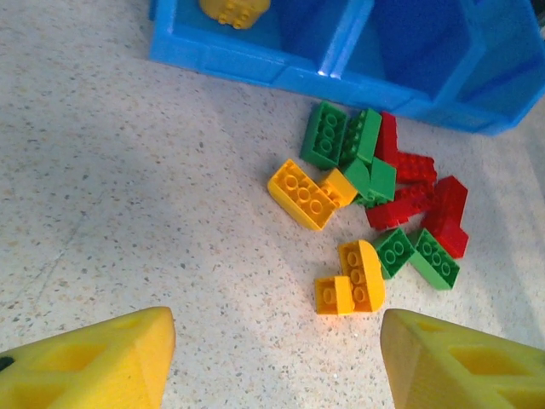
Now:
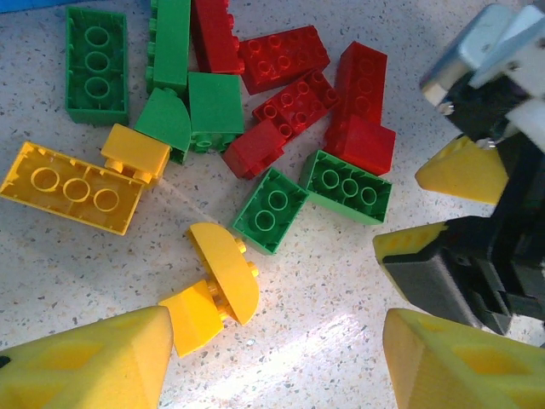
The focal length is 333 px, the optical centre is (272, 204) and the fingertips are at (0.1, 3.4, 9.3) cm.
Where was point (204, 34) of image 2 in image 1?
[384, 140]
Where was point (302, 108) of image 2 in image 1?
[420, 200]
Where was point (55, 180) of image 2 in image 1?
[295, 184]
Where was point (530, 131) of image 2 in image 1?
out of view
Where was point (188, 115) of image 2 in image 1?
[369, 179]
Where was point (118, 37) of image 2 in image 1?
[341, 124]
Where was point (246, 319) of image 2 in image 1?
[375, 310]
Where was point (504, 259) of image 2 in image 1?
out of view
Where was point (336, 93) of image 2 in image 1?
[437, 200]
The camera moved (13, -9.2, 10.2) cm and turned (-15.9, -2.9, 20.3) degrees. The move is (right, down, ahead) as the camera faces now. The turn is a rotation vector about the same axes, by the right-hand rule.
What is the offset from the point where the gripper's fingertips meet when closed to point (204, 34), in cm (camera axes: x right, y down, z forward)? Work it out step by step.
In image 1: (384, 140)
Lens distortion: small
Corrected for the turn = (384, 140) rotated by (15.9, 2.9, -20.3) degrees = (366, -9)
Disparity in x = 366 - 204 = 162 px
Pixels from centre = 366 - 272 = 94 px
Depth = (focal length × move right - pixels from centre × move ahead) / disparity = (333 × 13 - 94 × 10.2) / 162 = (4329 - 958.8) / 162 = 3370.2 / 162 = 20.8 cm
Right of the camera = (x - centre x) × depth / focal length = (204 - 272) × 20.8 / 333 = -4.2 cm
Down from the camera = (y - centre y) × depth / focal length = (34 - 204) × 20.8 / 333 = -10.6 cm
Offset = (right, down, depth) - fingertips = (-4.2, -10.6, 20.8) - (0.1, 3.4, 9.3) = (-4.3, -14.0, 11.5) cm
Between the fingers? no
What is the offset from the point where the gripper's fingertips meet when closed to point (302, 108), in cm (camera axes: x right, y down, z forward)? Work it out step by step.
In image 1: (420, 200)
Lens distortion: small
Corrected for the turn = (420, 200) rotated by (15.9, 2.9, -20.3) degrees = (422, 45)
Disparity in x = 422 - 302 = 120 px
Pixels from centre = 422 - 272 = 150 px
Depth = (focal length × move right - pixels from centre × move ahead) / disparity = (333 × 13 - 150 × 10.2) / 120 = (4329 - 1530) / 120 = 2799 / 120 = 23.3 cm
Right of the camera = (x - centre x) × depth / focal length = (302 - 272) × 23.3 / 333 = 2.1 cm
Down from the camera = (y - centre y) × depth / focal length = (108 - 204) × 23.3 / 333 = -6.7 cm
Offset = (right, down, depth) - fingertips = (2.1, -6.7, 23.3) - (0.1, 3.4, 9.3) = (2.0, -10.1, 14.0) cm
Between the fingers? no
